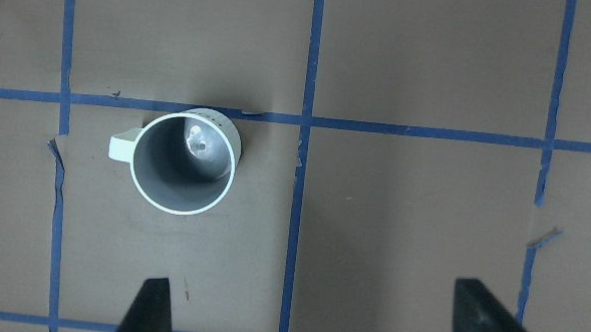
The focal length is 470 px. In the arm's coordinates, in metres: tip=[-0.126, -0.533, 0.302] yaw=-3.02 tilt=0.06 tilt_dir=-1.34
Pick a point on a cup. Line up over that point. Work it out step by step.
Cup: pixel (184, 156)
Spot straight below the gripper: (289, 164)
Offset right in the image ≈ -0.106 m
Offset up in the image ≈ 0.010 m
Image right, in the arm's axes = (cos(yaw), sin(yaw)) = (cos(-3.02), sin(-3.02)) = (-0.993, -0.121)
Image up, in the arm's axes = (-sin(yaw), cos(yaw)) = (0.121, -0.993)
Move = offset right × image right + offset up × image up = -0.106 × (-0.993, -0.121) + 0.010 × (0.121, -0.993) = (0.106, 0.003) m
Target = tip + move = (-0.126, -0.533) + (0.106, 0.003) = (-0.020, -0.530) m
Distance to move = √(0.106² + 0.003²) = 0.106 m
Already lined up (within 0.02 m)? 0.106 ≥ 0.02, so no
